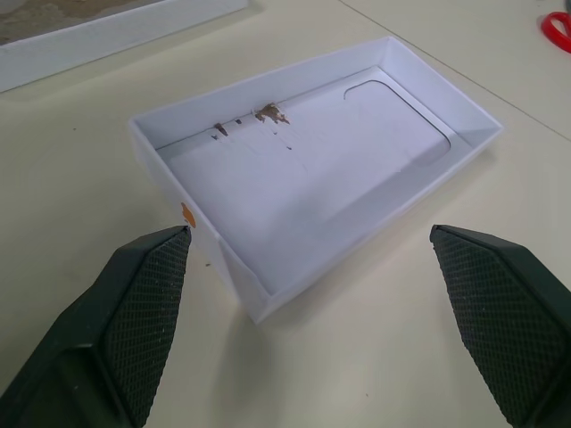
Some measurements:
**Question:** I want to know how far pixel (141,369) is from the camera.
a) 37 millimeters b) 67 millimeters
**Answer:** b

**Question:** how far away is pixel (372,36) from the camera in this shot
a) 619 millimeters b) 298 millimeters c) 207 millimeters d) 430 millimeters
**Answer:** b

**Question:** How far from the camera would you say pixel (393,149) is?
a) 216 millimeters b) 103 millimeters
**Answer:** a

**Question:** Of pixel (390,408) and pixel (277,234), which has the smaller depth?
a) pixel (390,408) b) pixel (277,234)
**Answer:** a

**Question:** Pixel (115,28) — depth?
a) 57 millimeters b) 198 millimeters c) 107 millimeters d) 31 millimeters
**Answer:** b

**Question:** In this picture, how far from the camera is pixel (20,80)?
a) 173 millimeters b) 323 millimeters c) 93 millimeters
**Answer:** a

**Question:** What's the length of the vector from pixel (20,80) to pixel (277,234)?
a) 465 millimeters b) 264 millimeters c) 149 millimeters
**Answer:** c

